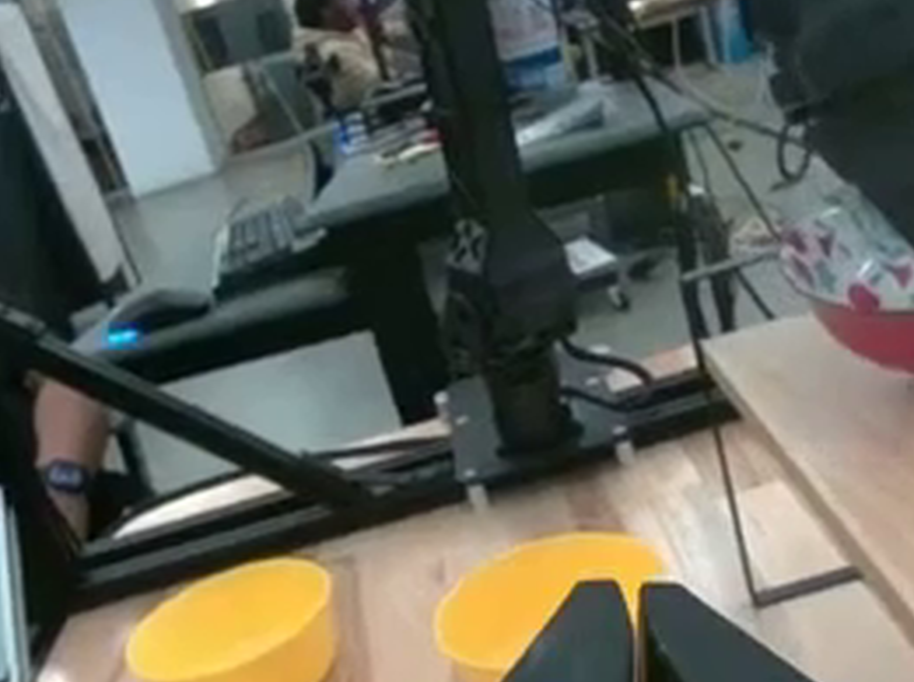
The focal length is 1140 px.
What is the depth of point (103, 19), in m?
4.666
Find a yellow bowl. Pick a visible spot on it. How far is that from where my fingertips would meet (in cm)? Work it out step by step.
Where the fingertips would meet: pixel (630, 622), depth ≈ 10.9 cm
Yellow bowl: pixel (246, 617), depth ≈ 67.5 cm
Forward = object depth - fingertip depth = 67.5 - 10.9 = 56.6 cm
Right of the fingertips ≈ -17.3 cm
Down from the fingertips ≈ 9.3 cm
Distance = √(forward² + right² + down²) = √(56.6² + (-17.3)² + 9.3²) = 59.9 cm
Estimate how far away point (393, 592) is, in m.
0.715
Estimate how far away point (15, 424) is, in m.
0.791
